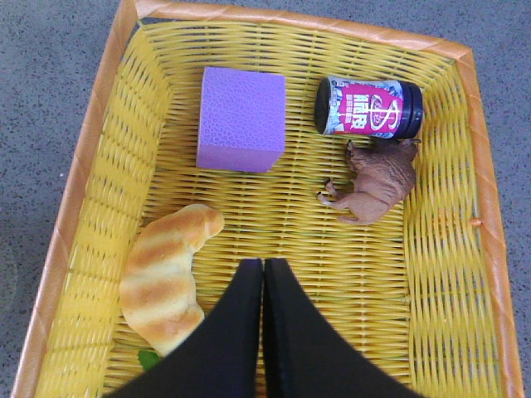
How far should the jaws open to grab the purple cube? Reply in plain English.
Something like 6.1 cm.
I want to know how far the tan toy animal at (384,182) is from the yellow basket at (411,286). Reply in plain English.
It comes to 8.5 cm.
